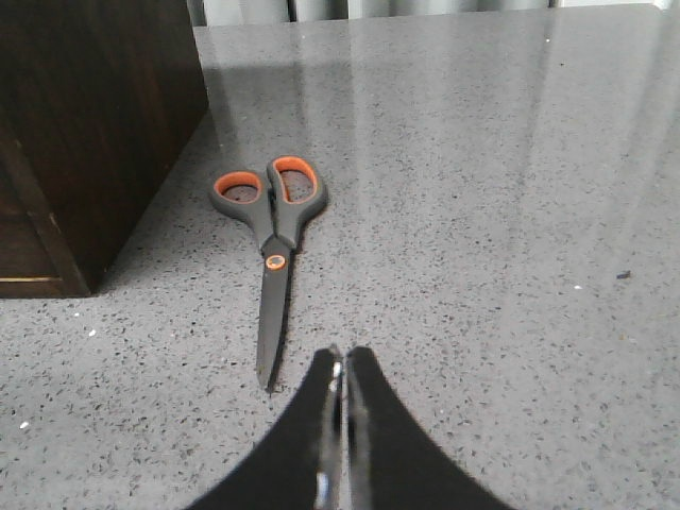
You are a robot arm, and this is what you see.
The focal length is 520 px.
Q: Find the depth of the spot at pixel (343, 438).
(1) 28.2 cm (2) 15.1 cm
A: 2
Q: In the actual world, the spot at pixel (358, 122) is how far from the spot at pixel (112, 55)?
(1) 9.6 cm (2) 20.5 cm
A: 2
Q: Out of the spot at pixel (28, 220) and the spot at pixel (358, 122), which is closer in?
(1) the spot at pixel (28, 220) (2) the spot at pixel (358, 122)
A: 1
Q: How much distance separates the camera from the spot at pixel (243, 401)?
(1) 16.0 cm (2) 23.3 cm (3) 10.9 cm (4) 34.0 cm
A: 2
Q: Check whether the distance from the camera to the spot at pixel (474, 182) is below 87 cm.
(1) No (2) Yes
A: 2
Q: For this image, determine the depth of the spot at pixel (468, 171).
(1) 37.6 cm (2) 67.0 cm
A: 1
